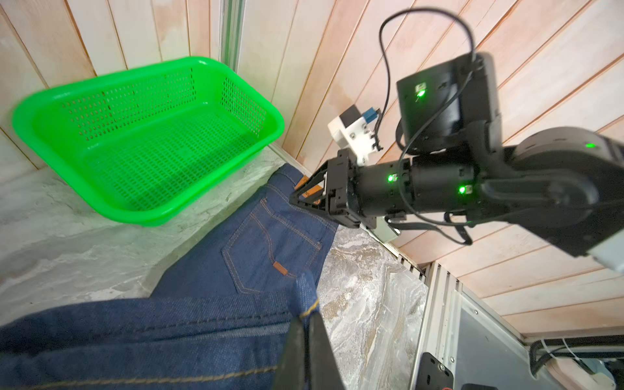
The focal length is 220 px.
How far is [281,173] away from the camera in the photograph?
1.620ft

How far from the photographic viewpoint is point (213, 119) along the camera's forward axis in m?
0.543

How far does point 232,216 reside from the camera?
39.8 centimetres

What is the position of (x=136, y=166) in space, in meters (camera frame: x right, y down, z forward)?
(-0.321, -0.061, 0.414)

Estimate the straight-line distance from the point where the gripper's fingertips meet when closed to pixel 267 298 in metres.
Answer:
0.024

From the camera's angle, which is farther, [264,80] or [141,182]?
[264,80]

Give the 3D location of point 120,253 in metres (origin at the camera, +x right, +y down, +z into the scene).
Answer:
(-0.292, 0.077, 0.344)

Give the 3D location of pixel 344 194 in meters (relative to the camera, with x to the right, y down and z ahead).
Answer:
(0.040, -0.006, 0.225)

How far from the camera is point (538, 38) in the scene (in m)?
0.301

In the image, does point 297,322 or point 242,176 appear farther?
point 242,176

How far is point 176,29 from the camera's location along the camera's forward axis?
0.434m

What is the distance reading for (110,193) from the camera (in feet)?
1.223

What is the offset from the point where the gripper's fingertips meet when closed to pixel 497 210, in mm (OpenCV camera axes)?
(147, -45, 72)

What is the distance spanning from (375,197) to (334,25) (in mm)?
362

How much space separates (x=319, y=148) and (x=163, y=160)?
364mm

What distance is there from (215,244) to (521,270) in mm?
643

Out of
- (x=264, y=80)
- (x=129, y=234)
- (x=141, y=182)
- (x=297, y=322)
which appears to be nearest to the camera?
(x=297, y=322)

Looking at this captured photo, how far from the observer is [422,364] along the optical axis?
42.8cm

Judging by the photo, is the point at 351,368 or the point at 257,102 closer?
the point at 351,368

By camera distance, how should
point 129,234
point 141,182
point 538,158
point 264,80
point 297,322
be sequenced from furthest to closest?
point 264,80 > point 141,182 > point 129,234 > point 538,158 > point 297,322

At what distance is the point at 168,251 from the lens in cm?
37.1

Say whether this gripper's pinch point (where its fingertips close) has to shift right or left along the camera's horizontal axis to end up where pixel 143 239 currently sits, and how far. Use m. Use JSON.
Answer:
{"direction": "left", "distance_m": 0.269}

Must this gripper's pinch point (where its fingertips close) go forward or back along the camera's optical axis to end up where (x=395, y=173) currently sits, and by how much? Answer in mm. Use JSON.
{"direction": "forward", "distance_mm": 129}

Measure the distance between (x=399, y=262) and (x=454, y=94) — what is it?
1.477 ft

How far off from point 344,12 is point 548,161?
1.307 ft

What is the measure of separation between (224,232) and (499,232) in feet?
1.828

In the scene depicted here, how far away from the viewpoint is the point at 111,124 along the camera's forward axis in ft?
1.359
